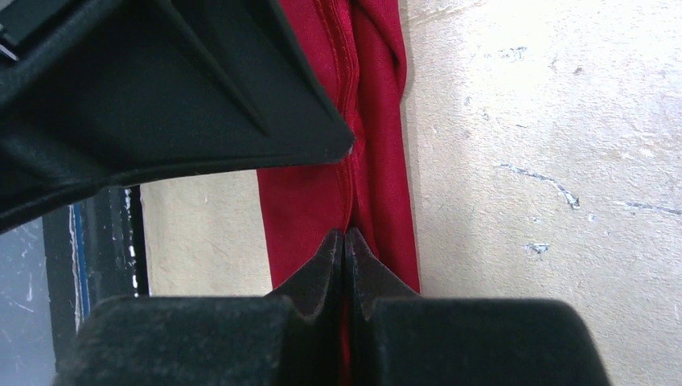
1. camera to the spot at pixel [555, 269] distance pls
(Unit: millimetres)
around 123 mm
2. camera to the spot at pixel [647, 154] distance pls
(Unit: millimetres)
around 109 mm
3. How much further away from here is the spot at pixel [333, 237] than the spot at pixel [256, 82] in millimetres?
around 30 mm
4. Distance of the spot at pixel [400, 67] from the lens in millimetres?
around 140 mm
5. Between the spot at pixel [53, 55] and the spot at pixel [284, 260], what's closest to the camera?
the spot at pixel [53, 55]
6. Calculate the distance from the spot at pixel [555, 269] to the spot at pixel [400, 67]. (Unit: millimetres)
around 96 mm
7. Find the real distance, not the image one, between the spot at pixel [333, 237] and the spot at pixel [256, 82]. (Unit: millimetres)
around 60 mm
